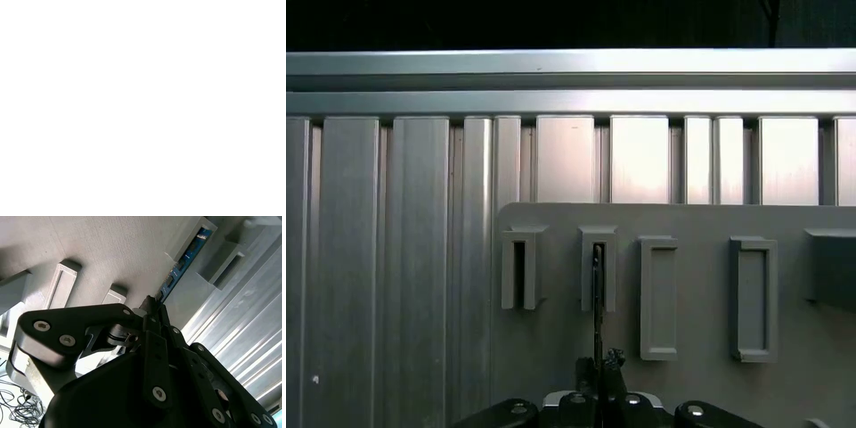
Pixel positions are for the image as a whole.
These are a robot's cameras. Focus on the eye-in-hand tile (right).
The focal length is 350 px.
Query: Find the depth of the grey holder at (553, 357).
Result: 0.182 metres
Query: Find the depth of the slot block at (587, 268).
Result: 0.163 metres
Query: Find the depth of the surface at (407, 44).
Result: 1.041 metres
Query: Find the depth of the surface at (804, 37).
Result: 1.007 metres
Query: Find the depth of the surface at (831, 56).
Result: 0.185 metres
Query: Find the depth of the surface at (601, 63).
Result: 0.187 metres
